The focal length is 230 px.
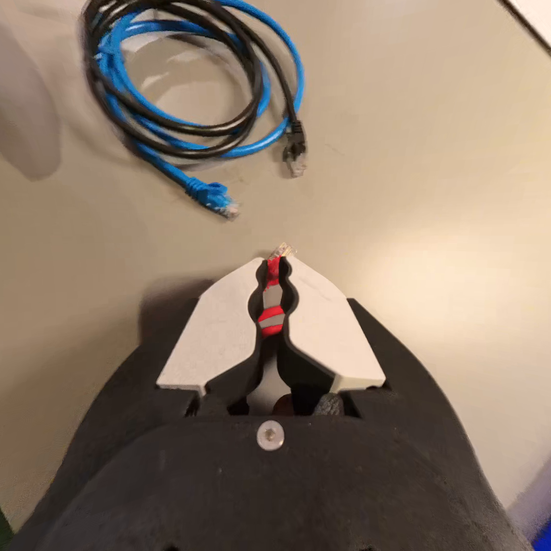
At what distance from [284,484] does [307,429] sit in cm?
1.1

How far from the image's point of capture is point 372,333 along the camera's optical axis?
7.9cm

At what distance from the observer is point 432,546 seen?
0.037 meters

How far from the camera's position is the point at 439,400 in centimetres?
6.0

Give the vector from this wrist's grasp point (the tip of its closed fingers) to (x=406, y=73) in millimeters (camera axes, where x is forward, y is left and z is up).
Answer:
(69, -122, 177)

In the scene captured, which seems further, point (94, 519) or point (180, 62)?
point (180, 62)

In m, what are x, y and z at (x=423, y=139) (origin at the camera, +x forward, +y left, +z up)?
(0.201, -0.129, 0.118)

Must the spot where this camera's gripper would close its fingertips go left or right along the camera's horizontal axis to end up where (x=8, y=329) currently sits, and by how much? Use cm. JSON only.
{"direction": "left", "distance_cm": 15.0}

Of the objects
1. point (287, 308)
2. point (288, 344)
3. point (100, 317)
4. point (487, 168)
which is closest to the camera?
point (288, 344)

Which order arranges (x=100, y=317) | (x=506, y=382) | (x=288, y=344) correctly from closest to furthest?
1. (x=288, y=344)
2. (x=100, y=317)
3. (x=506, y=382)

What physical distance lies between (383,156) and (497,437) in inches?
8.73

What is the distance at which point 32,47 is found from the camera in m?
0.166

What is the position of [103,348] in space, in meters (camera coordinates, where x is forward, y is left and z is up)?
(0.136, 0.101, -0.043)

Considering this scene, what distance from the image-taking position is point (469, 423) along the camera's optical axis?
0.158 meters

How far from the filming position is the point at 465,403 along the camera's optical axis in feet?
0.527

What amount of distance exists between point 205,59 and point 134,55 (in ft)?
0.173

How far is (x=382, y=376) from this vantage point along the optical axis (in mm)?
66

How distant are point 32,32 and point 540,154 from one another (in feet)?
1.422

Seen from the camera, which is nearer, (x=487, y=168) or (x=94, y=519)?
(x=94, y=519)

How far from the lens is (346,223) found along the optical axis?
0.175m

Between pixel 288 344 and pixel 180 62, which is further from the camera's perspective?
pixel 180 62

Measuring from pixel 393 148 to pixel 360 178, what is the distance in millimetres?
44

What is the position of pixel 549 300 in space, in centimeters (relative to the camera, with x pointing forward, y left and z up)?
(18.8, -22.2, -2.0)

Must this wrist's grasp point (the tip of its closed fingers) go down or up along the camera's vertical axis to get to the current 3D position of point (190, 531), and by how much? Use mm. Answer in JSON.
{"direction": "down", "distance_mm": 51}

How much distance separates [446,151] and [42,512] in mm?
293

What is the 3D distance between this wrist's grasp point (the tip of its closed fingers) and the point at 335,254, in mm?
52

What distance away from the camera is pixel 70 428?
0.411ft
